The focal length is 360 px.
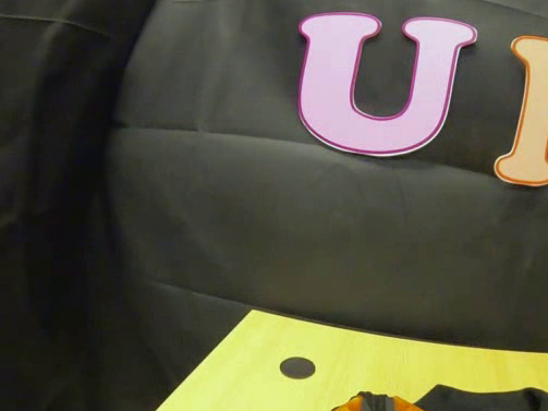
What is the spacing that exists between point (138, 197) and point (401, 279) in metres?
0.577

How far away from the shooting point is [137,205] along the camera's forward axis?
0.735 m

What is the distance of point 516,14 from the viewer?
40.1cm

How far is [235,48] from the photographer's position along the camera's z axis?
2.074ft

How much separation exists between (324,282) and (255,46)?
52.7 cm

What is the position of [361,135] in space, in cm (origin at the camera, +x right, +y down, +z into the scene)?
(13.8, -13.3, 54.8)

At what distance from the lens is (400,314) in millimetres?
556

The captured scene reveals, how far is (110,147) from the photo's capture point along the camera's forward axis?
29.59 inches

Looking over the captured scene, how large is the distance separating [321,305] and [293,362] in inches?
6.55

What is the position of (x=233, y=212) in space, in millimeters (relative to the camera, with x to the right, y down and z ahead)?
(-77, 13, 647)

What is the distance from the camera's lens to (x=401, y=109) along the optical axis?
1.694 ft

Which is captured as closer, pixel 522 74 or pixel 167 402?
pixel 167 402

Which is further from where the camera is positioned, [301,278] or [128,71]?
[128,71]

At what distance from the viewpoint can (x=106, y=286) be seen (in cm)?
76.8

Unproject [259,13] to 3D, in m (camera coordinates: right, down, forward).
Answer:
(-0.063, -0.438, 0.607)

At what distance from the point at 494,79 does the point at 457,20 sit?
140 mm

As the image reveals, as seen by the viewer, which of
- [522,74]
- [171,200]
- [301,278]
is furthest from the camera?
[171,200]

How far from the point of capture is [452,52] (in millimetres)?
458

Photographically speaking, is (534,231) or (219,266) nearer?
(534,231)

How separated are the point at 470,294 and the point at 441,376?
0.583 feet

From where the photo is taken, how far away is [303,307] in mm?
621

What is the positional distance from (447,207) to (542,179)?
0.169 meters

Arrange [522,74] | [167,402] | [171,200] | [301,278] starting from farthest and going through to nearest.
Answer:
[171,200] > [301,278] > [522,74] > [167,402]
